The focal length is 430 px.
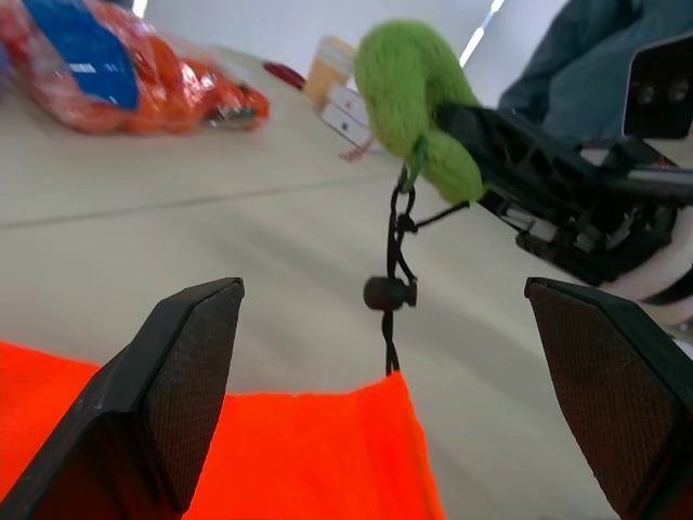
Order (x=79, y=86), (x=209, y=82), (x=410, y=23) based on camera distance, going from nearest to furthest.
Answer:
(x=410, y=23) → (x=79, y=86) → (x=209, y=82)

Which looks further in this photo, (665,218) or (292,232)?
(292,232)

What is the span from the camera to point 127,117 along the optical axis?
303 millimetres

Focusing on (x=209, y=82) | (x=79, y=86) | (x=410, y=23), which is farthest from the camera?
(x=209, y=82)

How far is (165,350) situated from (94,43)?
12.23 inches

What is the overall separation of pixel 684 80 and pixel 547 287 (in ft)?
0.456

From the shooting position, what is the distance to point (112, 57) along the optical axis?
292mm

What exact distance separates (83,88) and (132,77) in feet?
0.126

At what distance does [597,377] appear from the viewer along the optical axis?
0.242 feet

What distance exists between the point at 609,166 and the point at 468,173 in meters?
0.061

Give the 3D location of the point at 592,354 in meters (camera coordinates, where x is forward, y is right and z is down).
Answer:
(0.075, 0.044, 0.017)

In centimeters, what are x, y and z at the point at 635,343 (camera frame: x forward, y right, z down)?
(6.6, 4.5, 1.3)

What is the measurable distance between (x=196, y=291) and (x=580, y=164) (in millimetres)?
153

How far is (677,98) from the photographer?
0.169m

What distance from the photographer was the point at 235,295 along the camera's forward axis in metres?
0.097

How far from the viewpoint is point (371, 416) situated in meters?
0.196

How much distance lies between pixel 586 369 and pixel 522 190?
0.106 metres

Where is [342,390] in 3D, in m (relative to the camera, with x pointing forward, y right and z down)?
(0.213, -0.001, 0.064)

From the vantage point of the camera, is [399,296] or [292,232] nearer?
[399,296]

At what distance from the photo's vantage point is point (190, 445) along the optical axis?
70mm

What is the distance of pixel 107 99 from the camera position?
0.282 m

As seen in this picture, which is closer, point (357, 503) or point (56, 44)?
point (357, 503)

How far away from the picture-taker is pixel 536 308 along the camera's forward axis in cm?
9.8
